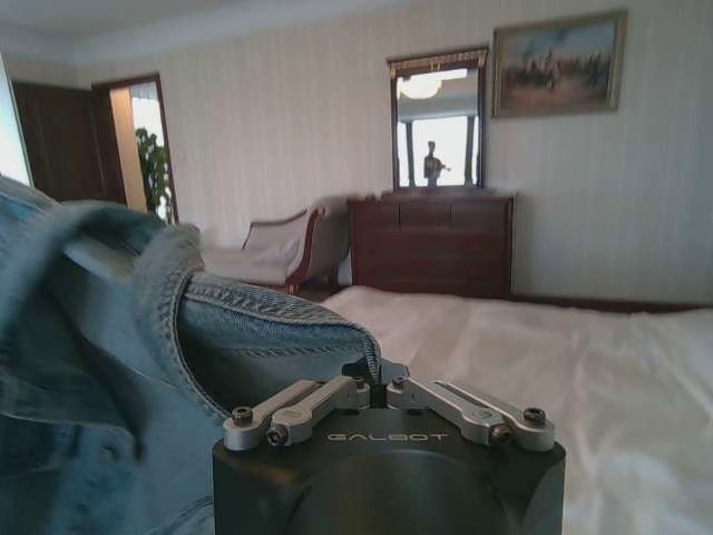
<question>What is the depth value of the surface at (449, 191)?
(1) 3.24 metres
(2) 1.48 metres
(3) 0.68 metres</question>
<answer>(1)</answer>
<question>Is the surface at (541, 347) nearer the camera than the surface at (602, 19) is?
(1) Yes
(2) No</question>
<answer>(1)</answer>
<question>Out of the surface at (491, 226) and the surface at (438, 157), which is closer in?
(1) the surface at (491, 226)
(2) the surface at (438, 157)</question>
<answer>(1)</answer>
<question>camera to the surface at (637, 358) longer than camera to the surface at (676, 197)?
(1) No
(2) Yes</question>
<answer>(1)</answer>
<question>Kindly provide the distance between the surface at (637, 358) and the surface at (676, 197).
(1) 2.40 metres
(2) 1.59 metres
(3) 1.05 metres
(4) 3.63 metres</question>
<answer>(1)</answer>
